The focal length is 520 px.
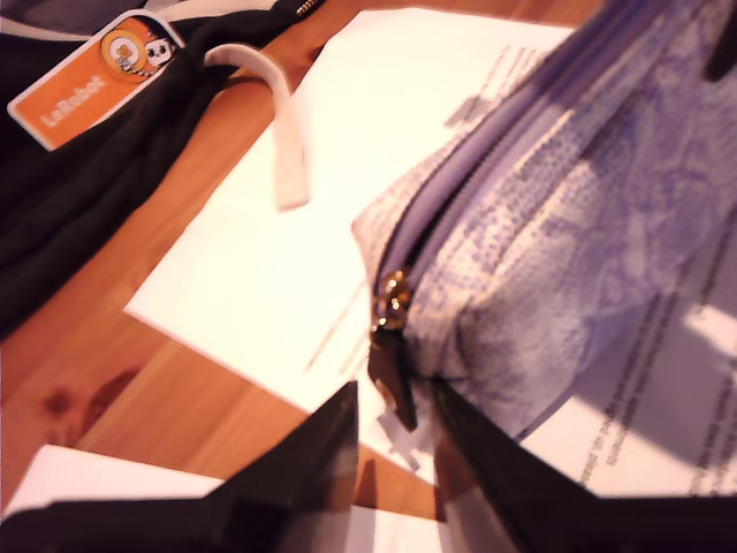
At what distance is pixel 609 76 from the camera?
10.7 centimetres

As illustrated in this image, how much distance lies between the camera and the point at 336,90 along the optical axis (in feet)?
0.889

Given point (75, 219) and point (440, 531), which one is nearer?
point (440, 531)

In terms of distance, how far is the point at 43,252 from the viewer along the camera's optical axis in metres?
0.251

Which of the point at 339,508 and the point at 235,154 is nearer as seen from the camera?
the point at 339,508

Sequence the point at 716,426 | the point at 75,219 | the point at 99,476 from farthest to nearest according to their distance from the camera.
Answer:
the point at 75,219
the point at 99,476
the point at 716,426

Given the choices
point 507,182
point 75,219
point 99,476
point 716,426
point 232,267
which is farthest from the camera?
point 75,219

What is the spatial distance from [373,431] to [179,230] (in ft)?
0.463

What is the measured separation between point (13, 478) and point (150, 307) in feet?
0.273

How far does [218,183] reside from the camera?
25.9 cm

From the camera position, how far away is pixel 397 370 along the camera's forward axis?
0.126 m

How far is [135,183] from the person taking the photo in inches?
10.47

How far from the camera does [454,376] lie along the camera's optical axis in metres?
0.122

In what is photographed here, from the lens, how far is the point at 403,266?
0.383 feet

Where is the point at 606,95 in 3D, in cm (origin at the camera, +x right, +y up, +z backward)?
(4.7, 3.8, -10.6)

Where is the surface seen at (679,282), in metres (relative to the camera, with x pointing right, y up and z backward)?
(0.100, 0.000, -0.172)

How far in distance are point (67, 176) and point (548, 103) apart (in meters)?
0.258

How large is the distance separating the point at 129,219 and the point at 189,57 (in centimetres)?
9.8

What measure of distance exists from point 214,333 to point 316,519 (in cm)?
13.7

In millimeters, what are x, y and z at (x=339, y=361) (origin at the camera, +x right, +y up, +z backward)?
(-14, -29, -191)

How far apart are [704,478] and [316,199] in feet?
0.575

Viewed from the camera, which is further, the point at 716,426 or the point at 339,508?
the point at 716,426

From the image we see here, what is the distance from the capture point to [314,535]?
0.293ft
